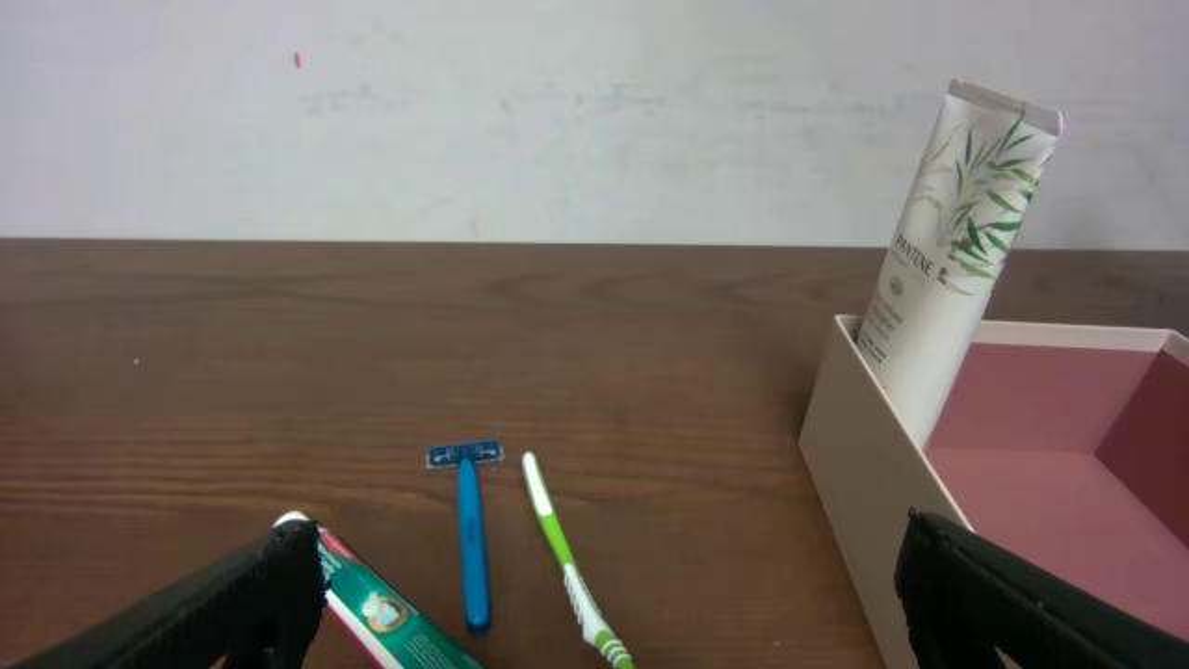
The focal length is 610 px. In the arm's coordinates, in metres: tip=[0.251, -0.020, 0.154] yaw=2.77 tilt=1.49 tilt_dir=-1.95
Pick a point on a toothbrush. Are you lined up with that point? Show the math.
Toothbrush: pixel (601, 638)
Where the gripper would land if lowered vertically: below the image
Offset right in the image ~ 0.012 m
Offset up in the image ~ 0.084 m
Image right, in the arm's axes = (cos(yaw), sin(yaw)) = (cos(2.77), sin(2.77)) = (-0.932, 0.363)
Image up, in the arm's axes = (-sin(yaw), cos(yaw)) = (-0.363, -0.932)
Move = offset right * image right + offset up * image up = 0.012 * (-0.932, 0.363) + 0.084 * (-0.363, -0.932) = (-0.042, -0.074) m
Goal = tip + move = (0.251, -0.020) + (-0.042, -0.074) = (0.209, -0.094) m
Distance to move = sqrt((-0.042)**2 + (-0.074)**2) = 0.085 m
Lined up (within 0.02 m)? 0.085 >= 0.02, so no
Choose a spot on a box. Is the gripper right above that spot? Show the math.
Box: pixel (1050, 467)
Where the gripper would land if lowered vertically: below the image
Offset right in the image ~ 0.286 m
Offset up in the image ~ 0.205 m
Image right, in the arm's axes = (cos(yaw), sin(yaw)) = (cos(2.77), sin(2.77)) = (-0.932, 0.363)
Image up, in the arm's axes = (-sin(yaw), cos(yaw)) = (-0.363, -0.932)
Move = offset right * image right + offset up * image up = 0.286 * (-0.932, 0.363) + 0.205 * (-0.363, -0.932) = (-0.341, -0.087) m
Goal = tip + move = (0.251, -0.020) + (-0.341, -0.087) = (-0.090, -0.107) m
Distance to move = sqrt((-0.341)**2 + (-0.087)**2) = 0.352 m
Lined up (within 0.02 m)? 0.352 >= 0.02, so no
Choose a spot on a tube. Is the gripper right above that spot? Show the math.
Tube: pixel (996, 132)
Where the gripper would land if lowered vertically: below the image
Offset right in the image ~ 0.149 m
Offset up in the image ~ 0.171 m
Image right, in the arm's axes = (cos(yaw), sin(yaw)) = (cos(2.77), sin(2.77)) = (-0.932, 0.363)
Image up, in the arm's axes = (-sin(yaw), cos(yaw)) = (-0.363, -0.932)
Move = offset right * image right + offset up * image up = 0.149 * (-0.932, 0.363) + 0.171 * (-0.363, -0.932) = (-0.201, -0.105) m
Goal = tip + move = (0.251, -0.020) + (-0.201, -0.105) = (0.050, -0.125) m
Distance to move = sqrt((-0.201)**2 + (-0.105)**2) = 0.227 m
Lined up (within 0.02 m)? 0.227 >= 0.02, so no
